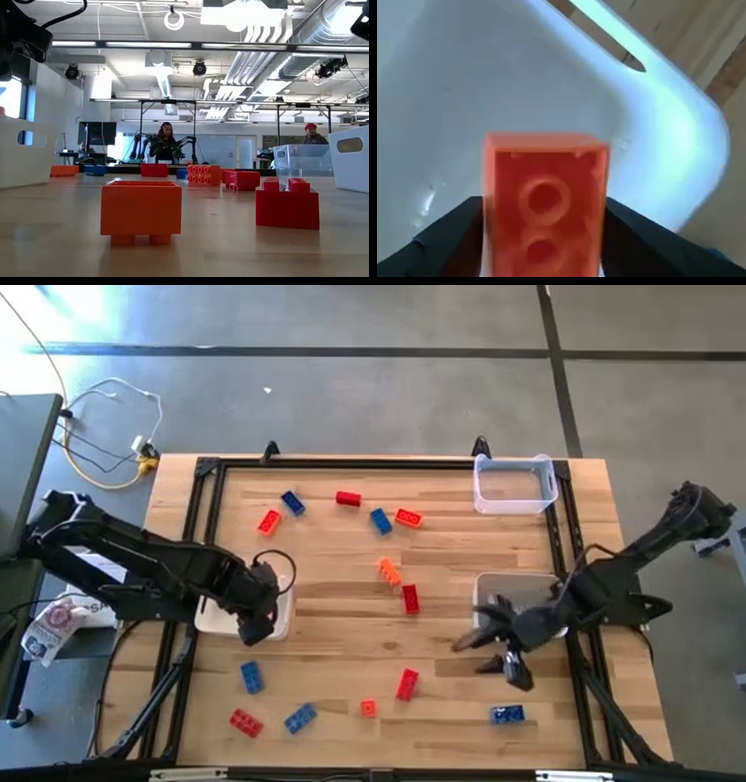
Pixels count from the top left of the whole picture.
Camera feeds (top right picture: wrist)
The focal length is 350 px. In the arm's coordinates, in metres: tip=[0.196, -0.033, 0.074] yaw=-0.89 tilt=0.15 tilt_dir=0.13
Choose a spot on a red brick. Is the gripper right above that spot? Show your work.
Red brick: pixel (543, 239)
Spot straight below the gripper: (545, 215)
Error right in the image ≈ -0.005 m
Error up in the image ≈ 0.002 m
Image right, in the arm's axes = (cos(yaw), sin(yaw)) = (cos(-0.89), sin(-0.89)) = (0.629, -0.777)
Image up, in the arm's axes = (-sin(yaw), cos(yaw)) = (0.777, 0.629)
Move = error right × image right + error up × image up = -0.005 × (0.629, -0.777) + 0.002 × (0.777, 0.629) = (-0.002, 0.005) m
New position = tip + move = (0.196, -0.033) + (-0.002, 0.005) = (0.194, -0.028) m
Distance to move = √((-0.002)² + 0.005²) = 0.005 m
Lined up (within 0.02 m)? 0.005 < 0.02, so yes
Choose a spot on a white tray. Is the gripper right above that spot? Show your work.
White tray: pixel (490, 86)
Spot straight below the gripper: (545, 215)
Error right in the image ≈ -0.016 m
Error up in the image ≈ 0.037 m
Image right, in the arm's axes = (cos(yaw), sin(yaw)) = (cos(-0.89), sin(-0.89)) = (0.629, -0.777)
Image up, in the arm's axes = (-sin(yaw), cos(yaw)) = (0.777, 0.629)
Move = error right × image right + error up × image up = -0.016 × (0.629, -0.777) + 0.037 × (0.777, 0.629) = (0.019, 0.036) m
New position = tip + move = (0.196, -0.033) + (0.019, 0.036) = (0.215, 0.003) m
Distance to move = √(0.019² + 0.036²) = 0.041 m
Lined up (within 0.02 m)? 0.041 ≥ 0.02, so no
